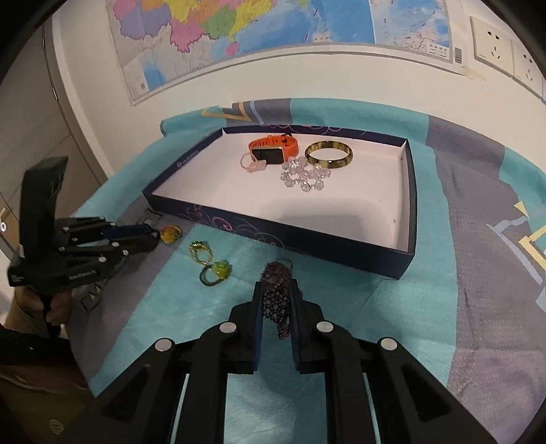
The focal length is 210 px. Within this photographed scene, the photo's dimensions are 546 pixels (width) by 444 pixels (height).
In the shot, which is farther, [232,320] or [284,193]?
[284,193]

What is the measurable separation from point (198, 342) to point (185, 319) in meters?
0.089

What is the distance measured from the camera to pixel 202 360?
5.9 cm

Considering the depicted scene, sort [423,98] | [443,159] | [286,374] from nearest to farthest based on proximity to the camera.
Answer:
[286,374] → [443,159] → [423,98]

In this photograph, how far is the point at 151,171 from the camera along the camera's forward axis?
1.125 ft

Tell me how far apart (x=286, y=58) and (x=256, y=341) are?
0.423 metres

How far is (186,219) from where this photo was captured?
8.59 inches

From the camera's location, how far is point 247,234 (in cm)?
17.8

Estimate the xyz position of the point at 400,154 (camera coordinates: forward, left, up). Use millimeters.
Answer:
(221, -164, 106)

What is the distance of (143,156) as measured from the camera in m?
0.431

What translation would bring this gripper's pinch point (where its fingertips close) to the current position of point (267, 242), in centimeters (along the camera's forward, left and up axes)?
(4.3, 0.7, 3.1)

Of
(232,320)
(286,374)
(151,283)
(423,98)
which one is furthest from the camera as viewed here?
(423,98)

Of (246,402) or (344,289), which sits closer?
(246,402)

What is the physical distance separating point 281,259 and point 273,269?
0.094 ft

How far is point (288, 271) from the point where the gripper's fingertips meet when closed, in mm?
16

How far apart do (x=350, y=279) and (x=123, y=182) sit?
45.8 centimetres

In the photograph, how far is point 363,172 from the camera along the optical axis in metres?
0.216

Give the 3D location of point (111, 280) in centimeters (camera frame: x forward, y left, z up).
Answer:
(18.2, 18.5, -5.0)

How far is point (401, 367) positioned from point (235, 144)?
1.162 ft

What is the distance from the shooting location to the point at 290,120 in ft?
1.185

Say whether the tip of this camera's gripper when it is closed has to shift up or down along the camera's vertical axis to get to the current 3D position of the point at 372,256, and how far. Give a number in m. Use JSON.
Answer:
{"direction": "up", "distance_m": 0.023}

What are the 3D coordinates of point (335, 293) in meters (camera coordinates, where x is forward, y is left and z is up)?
(0.136, -0.043, -0.040)

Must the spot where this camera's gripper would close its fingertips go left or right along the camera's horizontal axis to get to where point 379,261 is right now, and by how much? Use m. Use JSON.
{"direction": "right", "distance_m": 0.069}

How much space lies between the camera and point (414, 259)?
0.138m

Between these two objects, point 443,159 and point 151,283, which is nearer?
point 151,283

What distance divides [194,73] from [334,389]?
587mm

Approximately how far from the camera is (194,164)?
0.290 metres
